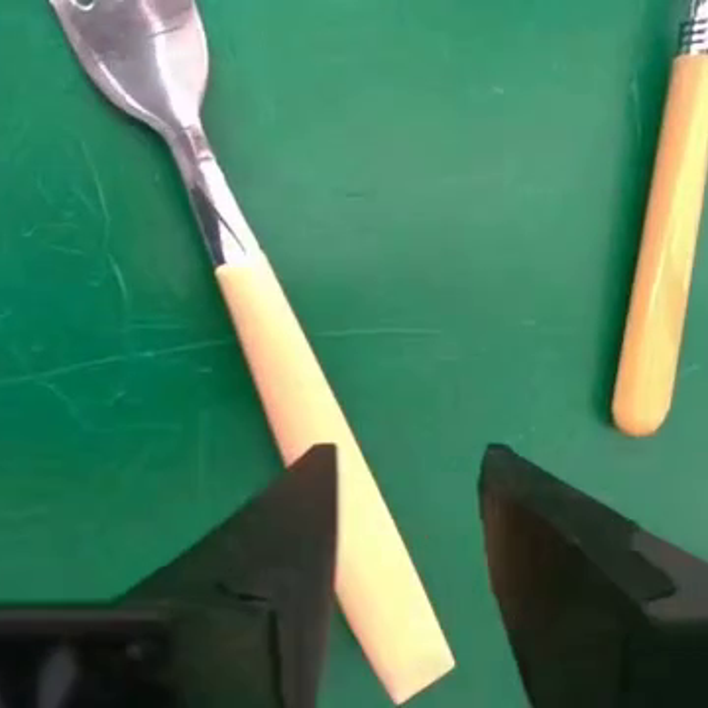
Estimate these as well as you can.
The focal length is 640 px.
- distance, fingertips to the fork @ 290,396: 2.5 centimeters
